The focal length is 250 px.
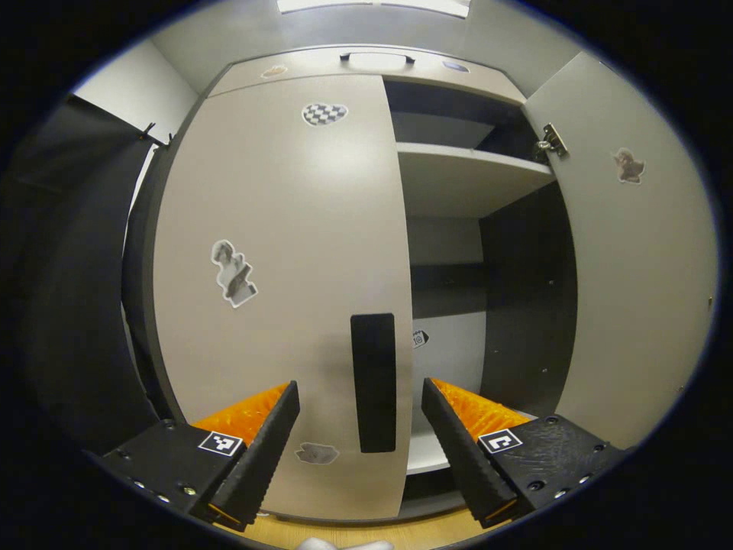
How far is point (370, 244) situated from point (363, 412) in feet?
0.499

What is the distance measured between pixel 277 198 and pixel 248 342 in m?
0.140

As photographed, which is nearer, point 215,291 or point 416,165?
point 215,291

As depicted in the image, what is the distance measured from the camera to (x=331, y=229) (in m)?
0.191

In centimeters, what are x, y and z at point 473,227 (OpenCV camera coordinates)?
(24.1, -12.3, 50.3)

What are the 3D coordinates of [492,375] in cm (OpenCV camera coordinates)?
(27.5, 24.8, 44.2)

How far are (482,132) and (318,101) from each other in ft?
1.089

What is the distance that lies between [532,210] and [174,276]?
474 mm

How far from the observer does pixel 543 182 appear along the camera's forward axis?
0.263 m

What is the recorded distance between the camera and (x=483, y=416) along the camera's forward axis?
0.297 ft

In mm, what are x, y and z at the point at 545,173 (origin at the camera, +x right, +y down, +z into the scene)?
(243, -157, 238)

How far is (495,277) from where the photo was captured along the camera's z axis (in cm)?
45.1

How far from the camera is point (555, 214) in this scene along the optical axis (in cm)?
25.6

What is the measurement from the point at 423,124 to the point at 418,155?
0.665 ft

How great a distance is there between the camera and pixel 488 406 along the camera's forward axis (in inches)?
3.90

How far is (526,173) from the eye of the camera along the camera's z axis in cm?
24.9

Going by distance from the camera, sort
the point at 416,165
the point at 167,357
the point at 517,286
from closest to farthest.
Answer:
the point at 167,357, the point at 416,165, the point at 517,286

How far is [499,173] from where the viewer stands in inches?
10.29

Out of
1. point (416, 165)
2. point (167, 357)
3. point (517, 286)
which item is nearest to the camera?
point (167, 357)

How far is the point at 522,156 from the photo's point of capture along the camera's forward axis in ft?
0.942

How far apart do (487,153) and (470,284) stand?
33.4 cm

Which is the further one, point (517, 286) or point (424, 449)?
point (517, 286)

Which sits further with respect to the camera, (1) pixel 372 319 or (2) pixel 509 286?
(2) pixel 509 286
